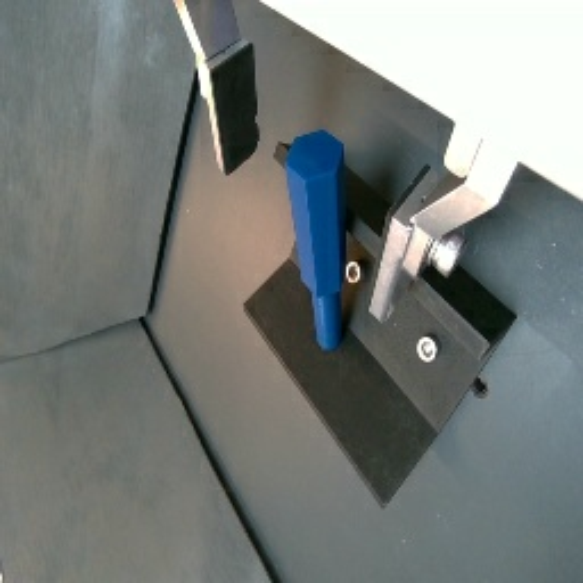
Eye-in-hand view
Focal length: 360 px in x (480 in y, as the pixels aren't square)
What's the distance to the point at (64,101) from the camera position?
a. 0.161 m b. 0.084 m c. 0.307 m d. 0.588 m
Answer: c
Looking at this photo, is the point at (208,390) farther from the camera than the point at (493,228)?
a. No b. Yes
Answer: b
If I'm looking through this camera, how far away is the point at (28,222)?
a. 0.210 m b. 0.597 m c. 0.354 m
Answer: c
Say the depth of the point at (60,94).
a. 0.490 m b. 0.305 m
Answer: b
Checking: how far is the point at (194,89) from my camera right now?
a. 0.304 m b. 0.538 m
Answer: a
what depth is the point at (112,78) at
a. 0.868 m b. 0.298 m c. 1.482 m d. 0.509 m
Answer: b
